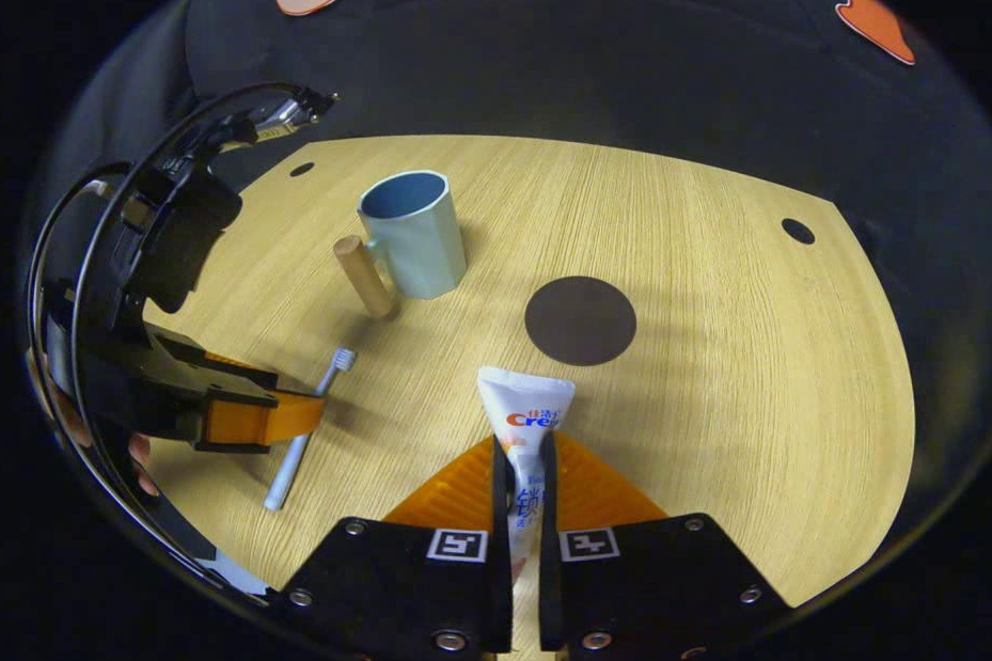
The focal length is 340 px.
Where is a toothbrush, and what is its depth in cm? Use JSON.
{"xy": [287, 475], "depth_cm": 16.2}
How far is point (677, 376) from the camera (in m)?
0.211
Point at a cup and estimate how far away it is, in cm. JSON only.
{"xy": [415, 231], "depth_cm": 21.3}
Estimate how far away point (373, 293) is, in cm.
21.9
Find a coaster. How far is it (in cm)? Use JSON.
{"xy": [581, 318], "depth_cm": 24.3}
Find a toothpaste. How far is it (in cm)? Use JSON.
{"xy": [528, 424], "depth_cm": 13.1}
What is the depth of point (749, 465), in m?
0.161
